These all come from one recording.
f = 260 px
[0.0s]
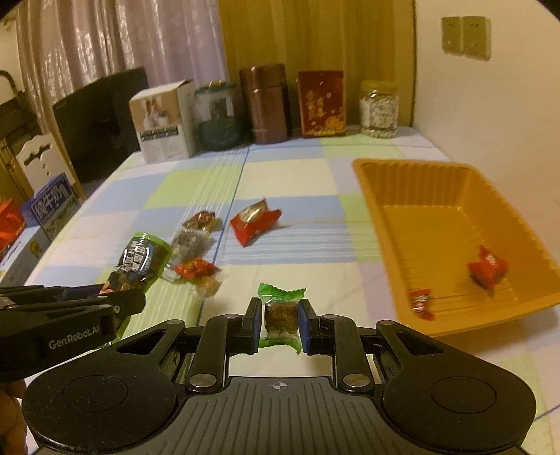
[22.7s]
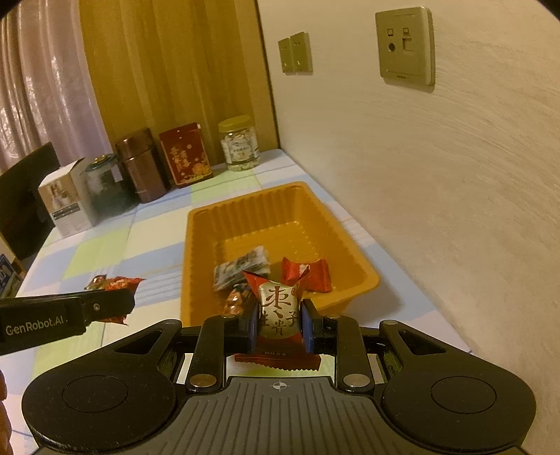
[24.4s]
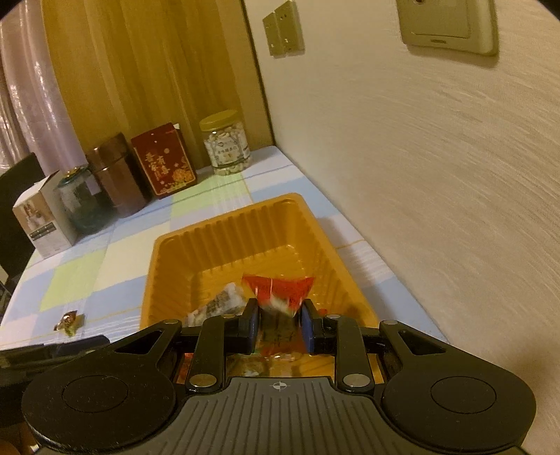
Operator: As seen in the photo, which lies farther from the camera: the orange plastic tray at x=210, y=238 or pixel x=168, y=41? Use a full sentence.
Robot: Of the orange plastic tray at x=210, y=238 and pixel x=168, y=41, the more remote from the camera is pixel x=168, y=41.
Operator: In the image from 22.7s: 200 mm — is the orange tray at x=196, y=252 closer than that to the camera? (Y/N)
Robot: N
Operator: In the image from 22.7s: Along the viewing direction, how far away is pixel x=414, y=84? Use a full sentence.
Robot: The estimated depth of pixel x=414, y=84 from the camera is 210 mm.
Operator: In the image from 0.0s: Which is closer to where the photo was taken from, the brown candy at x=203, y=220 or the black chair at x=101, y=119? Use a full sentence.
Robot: Between the brown candy at x=203, y=220 and the black chair at x=101, y=119, the lens is nearest to the brown candy.
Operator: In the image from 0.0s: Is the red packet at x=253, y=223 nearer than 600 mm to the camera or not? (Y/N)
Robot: Y
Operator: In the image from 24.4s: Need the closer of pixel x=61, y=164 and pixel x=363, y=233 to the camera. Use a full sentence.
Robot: Between pixel x=61, y=164 and pixel x=363, y=233, the lens is nearest to pixel x=363, y=233.
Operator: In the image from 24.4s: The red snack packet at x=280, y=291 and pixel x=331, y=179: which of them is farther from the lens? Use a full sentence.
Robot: Of the red snack packet at x=280, y=291 and pixel x=331, y=179, the more remote from the camera is pixel x=331, y=179.
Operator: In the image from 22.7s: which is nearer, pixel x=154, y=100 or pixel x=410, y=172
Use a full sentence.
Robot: When pixel x=154, y=100 and pixel x=410, y=172 are compared by distance to the camera, the closer is pixel x=410, y=172.
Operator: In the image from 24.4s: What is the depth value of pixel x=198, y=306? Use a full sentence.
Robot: Pixel x=198, y=306 is at a depth of 322 mm.
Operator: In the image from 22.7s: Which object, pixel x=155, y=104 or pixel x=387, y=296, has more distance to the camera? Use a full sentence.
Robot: Of the pair pixel x=155, y=104 and pixel x=387, y=296, the one farther out is pixel x=155, y=104.
